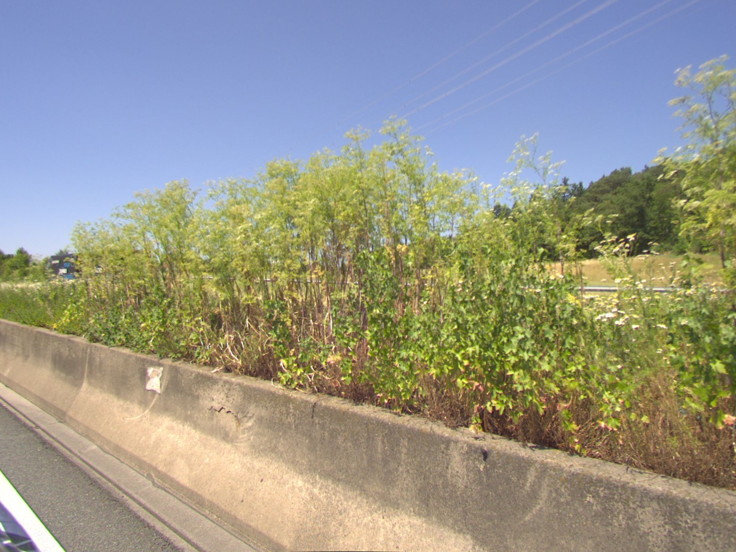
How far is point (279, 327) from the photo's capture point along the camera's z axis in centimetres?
409

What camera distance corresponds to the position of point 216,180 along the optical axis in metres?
4.72

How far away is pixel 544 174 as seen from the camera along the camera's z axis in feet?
8.73

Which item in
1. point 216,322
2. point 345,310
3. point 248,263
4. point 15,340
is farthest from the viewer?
point 15,340

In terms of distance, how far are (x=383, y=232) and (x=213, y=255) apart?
1723mm

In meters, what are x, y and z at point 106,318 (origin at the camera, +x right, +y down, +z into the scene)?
(-3.03, 0.48, 5.21)

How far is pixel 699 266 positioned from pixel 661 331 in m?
0.78

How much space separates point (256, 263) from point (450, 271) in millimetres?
1322

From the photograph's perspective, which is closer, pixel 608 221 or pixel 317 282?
pixel 608 221

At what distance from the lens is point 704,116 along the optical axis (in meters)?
2.01

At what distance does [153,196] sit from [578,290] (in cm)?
445

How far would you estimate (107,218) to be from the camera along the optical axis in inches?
225

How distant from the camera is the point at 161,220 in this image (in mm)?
4782

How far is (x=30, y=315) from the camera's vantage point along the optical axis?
271 inches

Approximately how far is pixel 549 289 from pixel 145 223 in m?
4.41

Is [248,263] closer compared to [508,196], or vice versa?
[508,196]

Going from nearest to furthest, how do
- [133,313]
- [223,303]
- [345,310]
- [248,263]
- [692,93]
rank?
[692,93], [345,310], [248,263], [223,303], [133,313]

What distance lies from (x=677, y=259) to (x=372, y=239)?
5.96 ft

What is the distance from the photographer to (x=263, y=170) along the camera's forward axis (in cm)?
473

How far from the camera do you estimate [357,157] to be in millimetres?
3561

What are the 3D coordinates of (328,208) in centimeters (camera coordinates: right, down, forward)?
(-30, -48, 337)

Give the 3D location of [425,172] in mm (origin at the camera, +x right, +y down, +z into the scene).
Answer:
(388, -679, 3111)

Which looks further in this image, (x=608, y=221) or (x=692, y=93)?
(x=608, y=221)
